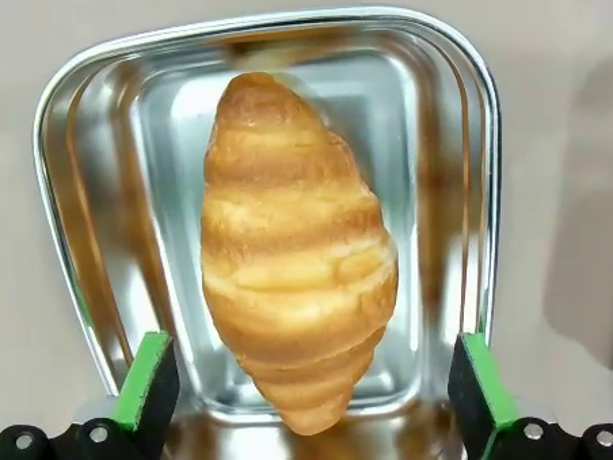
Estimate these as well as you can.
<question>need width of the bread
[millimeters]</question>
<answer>~62 mm.</answer>
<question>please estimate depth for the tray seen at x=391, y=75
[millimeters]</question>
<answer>~165 mm.</answer>
